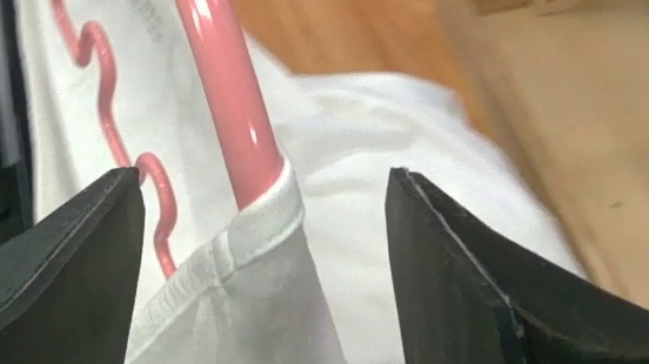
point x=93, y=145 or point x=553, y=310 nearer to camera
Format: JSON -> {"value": "point x=553, y=310"}
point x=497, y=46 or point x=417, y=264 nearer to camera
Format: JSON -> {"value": "point x=417, y=264"}
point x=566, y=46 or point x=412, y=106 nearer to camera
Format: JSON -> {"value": "point x=412, y=106"}
